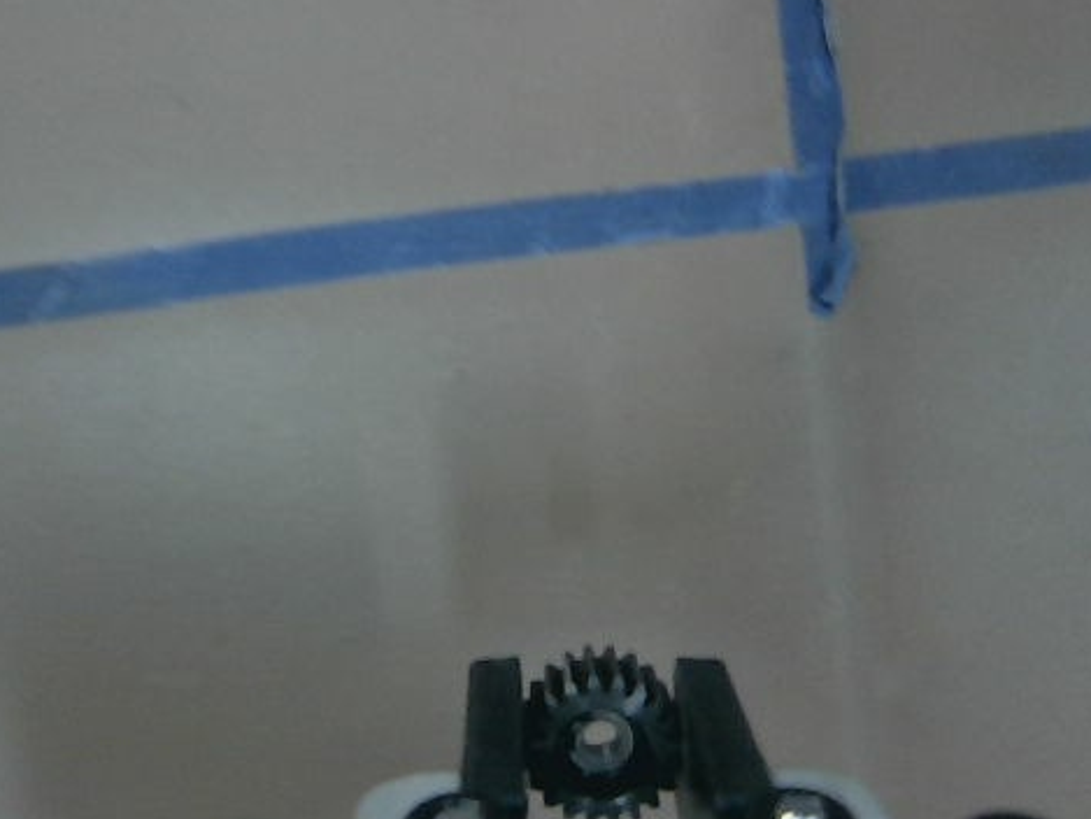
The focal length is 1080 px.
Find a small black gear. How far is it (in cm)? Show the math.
Pixel: (596, 717)
Opposite edges: (526, 736), (678, 736)
Apparent size = 678 - 526 = 152 px
Actual size ~ 1.9 cm
Distance = focal length * actual size / apparent size = 1080 * 1.9 / 152 = 13.5 cm
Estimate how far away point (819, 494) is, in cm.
20.0
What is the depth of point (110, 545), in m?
0.20
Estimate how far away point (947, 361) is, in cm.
19.9
